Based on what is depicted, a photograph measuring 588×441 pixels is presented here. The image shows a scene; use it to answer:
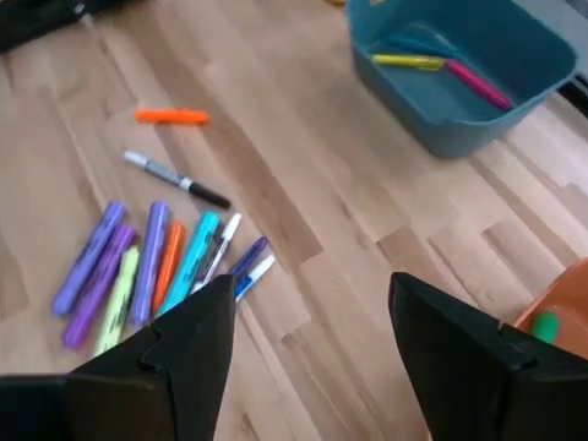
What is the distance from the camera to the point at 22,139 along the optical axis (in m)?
0.453

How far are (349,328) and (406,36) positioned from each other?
0.355 meters

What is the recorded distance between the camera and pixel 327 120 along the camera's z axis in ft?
1.466

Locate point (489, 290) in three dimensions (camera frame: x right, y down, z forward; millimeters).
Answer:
(176, 64, 363)

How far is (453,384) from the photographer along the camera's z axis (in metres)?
0.075

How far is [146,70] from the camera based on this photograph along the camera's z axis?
48.9cm

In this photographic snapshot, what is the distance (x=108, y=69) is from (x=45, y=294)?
11.41 inches

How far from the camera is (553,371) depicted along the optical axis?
59mm

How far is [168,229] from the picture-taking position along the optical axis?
398 mm

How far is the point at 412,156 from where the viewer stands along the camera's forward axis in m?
0.424

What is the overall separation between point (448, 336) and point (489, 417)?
15 millimetres

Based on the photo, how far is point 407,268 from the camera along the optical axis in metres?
0.374

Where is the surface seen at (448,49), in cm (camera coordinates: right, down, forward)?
(18.3, -20.2, 47.3)

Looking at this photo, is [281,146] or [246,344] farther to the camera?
[281,146]

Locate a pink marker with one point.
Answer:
(482, 85)

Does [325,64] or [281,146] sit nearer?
[281,146]

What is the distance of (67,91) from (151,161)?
168 millimetres

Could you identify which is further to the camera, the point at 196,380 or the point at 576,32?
the point at 576,32
